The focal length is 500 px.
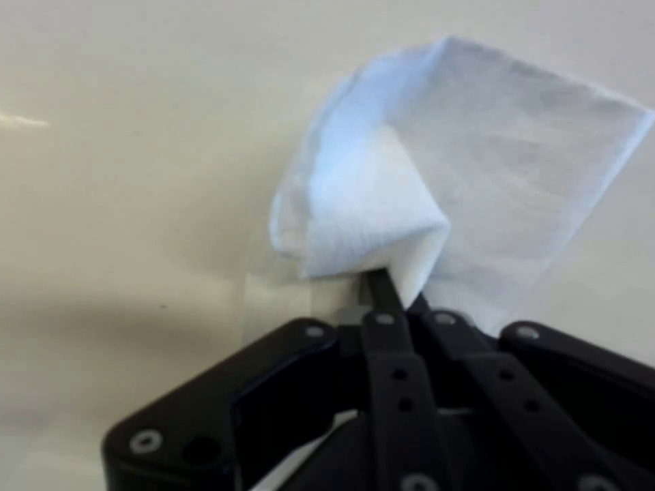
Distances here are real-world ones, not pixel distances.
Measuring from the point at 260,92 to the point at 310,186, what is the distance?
3.3 cm

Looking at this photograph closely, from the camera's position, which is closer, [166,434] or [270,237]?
[166,434]

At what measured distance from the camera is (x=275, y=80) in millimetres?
153

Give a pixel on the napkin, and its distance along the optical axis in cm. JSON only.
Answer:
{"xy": [507, 150], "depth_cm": 16.5}

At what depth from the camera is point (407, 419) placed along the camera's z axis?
0.085 m

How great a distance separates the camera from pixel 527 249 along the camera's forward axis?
177 mm

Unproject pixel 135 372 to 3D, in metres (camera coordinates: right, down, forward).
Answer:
(-0.068, 0.045, 0.172)

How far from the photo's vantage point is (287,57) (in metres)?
0.152

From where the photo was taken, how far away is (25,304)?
0.160 meters

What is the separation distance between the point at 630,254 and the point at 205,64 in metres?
0.159

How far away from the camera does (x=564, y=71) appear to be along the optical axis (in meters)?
0.164

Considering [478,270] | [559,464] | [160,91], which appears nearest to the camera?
[559,464]

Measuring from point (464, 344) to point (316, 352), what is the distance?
3.4 cm

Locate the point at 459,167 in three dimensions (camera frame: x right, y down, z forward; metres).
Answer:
(0.042, -0.025, 0.166)

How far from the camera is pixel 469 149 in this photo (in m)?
0.164

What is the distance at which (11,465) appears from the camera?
176 millimetres

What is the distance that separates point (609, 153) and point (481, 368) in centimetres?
10.9

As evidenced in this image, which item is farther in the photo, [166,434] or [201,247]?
[201,247]
